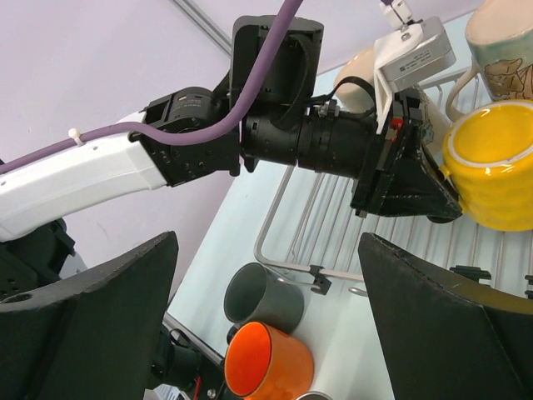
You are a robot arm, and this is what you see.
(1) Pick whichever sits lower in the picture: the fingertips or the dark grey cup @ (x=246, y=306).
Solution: the dark grey cup @ (x=246, y=306)
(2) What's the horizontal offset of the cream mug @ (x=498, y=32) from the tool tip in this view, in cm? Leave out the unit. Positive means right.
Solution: +18.1
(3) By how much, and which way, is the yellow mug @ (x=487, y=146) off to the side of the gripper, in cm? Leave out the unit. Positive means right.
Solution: +17.7
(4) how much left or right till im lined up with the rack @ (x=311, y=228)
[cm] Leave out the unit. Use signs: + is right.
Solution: +7.3
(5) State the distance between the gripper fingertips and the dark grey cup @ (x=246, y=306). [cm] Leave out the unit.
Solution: 38.4
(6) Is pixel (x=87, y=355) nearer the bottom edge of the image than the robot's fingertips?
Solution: yes
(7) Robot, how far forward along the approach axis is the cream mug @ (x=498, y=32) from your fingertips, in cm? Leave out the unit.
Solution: 18.2
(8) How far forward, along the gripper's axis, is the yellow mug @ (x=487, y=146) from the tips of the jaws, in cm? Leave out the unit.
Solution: 11.9
